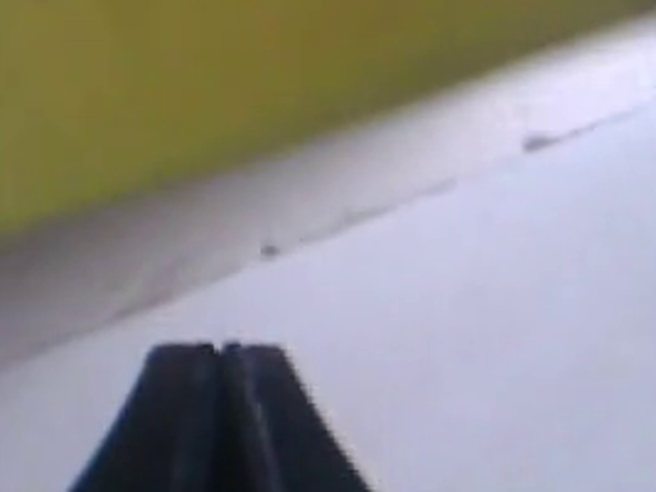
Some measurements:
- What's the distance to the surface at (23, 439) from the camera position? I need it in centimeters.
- around 16.2 centimeters
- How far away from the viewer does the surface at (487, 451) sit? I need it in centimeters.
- around 21.1 centimeters
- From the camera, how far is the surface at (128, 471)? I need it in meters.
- around 0.091 meters
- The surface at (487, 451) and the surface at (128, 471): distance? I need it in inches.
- around 5.0 inches
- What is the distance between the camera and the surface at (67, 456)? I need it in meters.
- around 0.166 meters
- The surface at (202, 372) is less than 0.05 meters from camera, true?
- no
